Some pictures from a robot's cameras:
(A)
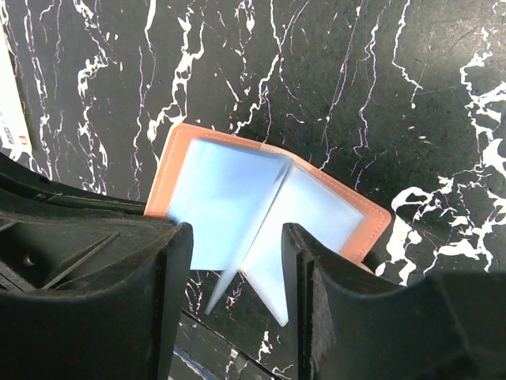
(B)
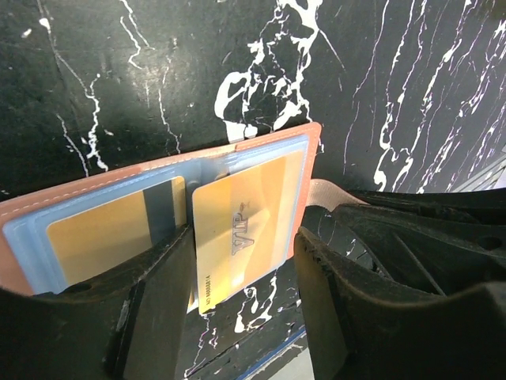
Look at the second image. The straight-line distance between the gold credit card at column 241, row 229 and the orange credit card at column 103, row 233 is 0.07 metres.
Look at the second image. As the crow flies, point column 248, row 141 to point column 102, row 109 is 0.07 metres.
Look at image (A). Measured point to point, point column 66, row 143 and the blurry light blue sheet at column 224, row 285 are 0.25 metres apart.
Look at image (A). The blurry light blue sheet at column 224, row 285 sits 0.28 metres from the camera.
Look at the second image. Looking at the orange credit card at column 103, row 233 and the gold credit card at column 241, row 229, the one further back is the gold credit card.
